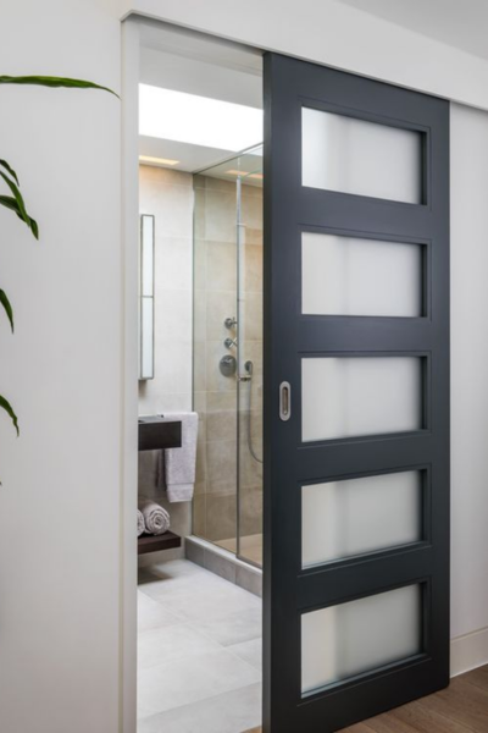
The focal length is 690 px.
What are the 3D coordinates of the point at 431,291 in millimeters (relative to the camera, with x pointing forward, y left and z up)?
(2723, -740, 296)

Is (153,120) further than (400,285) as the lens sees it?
Yes

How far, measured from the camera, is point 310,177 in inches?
94.5

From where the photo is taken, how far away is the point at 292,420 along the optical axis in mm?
2314

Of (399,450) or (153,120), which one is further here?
(153,120)

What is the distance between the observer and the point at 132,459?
203cm

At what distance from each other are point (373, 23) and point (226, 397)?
2.32m

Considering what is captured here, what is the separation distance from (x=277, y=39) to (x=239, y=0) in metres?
0.17

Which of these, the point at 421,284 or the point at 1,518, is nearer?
the point at 1,518

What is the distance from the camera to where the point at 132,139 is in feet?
6.63

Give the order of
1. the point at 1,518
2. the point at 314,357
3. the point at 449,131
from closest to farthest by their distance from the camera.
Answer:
1. the point at 1,518
2. the point at 314,357
3. the point at 449,131

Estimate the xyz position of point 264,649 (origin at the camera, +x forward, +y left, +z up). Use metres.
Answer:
(2.29, -0.07, -0.94)

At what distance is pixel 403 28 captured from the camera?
2580 mm

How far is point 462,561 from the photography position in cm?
289

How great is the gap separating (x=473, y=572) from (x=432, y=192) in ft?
5.23

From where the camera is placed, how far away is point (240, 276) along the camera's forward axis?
403cm

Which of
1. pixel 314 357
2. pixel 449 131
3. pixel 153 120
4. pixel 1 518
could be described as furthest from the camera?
pixel 153 120

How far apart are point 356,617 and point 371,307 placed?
1.15 m

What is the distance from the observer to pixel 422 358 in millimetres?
2727

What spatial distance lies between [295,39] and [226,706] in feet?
7.83

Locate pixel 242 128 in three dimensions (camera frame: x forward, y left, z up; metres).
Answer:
(3.87, 0.01, 1.33)

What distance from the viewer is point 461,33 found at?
262cm

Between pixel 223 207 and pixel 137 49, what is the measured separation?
210 cm
